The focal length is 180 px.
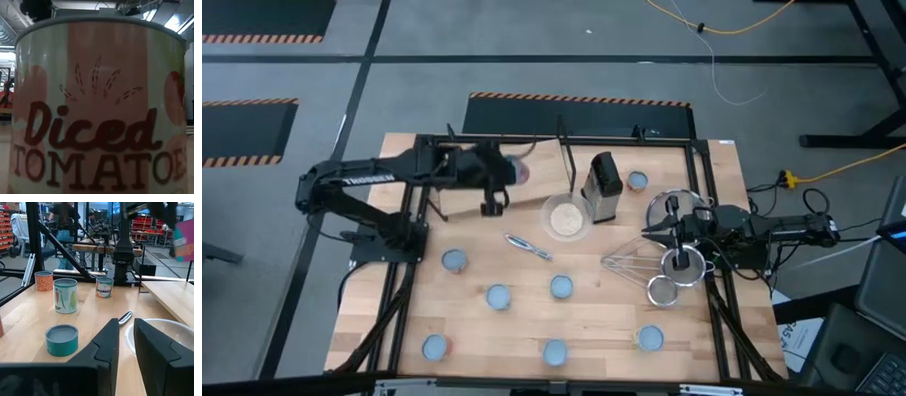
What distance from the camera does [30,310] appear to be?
0.52 m

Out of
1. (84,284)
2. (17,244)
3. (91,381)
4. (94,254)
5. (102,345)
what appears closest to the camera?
(91,381)

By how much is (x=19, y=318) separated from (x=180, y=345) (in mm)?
467

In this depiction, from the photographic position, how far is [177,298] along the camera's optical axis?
20.15 inches

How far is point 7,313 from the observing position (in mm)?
493

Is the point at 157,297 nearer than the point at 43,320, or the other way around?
the point at 43,320

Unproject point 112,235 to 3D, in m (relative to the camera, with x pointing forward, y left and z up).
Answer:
(1.885, -0.176, 0.689)

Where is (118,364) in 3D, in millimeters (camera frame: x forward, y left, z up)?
(322, -41, -123)

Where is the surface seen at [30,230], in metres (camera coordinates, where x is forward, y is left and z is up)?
(0.717, 0.265, 0.273)

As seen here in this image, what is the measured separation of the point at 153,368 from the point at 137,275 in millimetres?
750

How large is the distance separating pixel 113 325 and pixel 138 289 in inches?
25.25

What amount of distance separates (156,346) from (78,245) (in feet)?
6.27

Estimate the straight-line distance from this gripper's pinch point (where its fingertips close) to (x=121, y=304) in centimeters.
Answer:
46.5

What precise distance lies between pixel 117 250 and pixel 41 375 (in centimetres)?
69.8

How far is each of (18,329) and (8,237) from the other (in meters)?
4.30

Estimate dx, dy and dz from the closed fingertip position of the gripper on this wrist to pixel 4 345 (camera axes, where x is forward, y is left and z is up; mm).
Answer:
(261, 206, -77)

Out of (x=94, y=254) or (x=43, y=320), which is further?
(x=94, y=254)

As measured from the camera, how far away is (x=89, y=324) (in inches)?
17.92

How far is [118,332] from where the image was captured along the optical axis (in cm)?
8.2

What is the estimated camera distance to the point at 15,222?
283.4 centimetres

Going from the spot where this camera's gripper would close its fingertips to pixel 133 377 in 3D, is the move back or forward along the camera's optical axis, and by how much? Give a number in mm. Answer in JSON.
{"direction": "forward", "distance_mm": 186}

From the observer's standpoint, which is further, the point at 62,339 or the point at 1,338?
the point at 1,338

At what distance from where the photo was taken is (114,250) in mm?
707

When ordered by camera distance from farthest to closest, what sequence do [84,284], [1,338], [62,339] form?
[84,284] > [1,338] > [62,339]

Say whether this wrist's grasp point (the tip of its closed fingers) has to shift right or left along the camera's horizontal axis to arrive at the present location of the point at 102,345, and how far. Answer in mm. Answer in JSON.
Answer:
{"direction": "left", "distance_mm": 17}

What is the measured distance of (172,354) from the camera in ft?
0.20

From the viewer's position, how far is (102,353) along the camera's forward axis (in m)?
0.06
